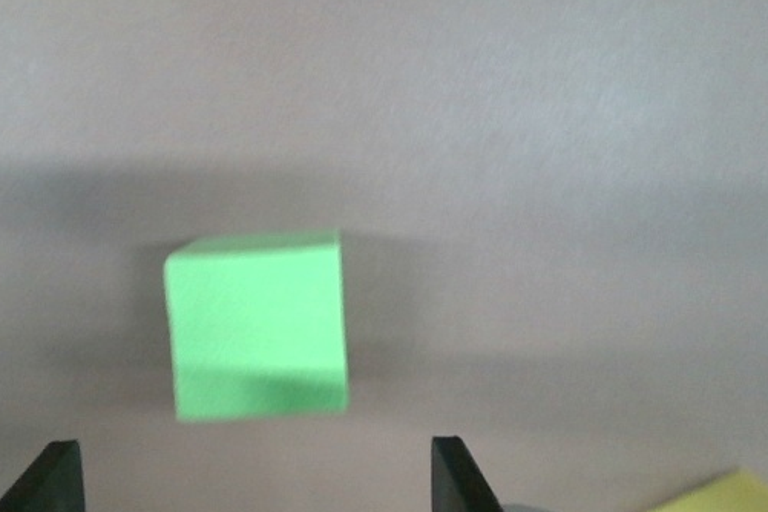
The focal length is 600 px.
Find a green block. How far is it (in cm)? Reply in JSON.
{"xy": [255, 301], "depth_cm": 19.7}
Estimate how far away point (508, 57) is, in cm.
24.2
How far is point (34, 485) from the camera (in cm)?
12.4
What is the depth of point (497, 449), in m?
0.264
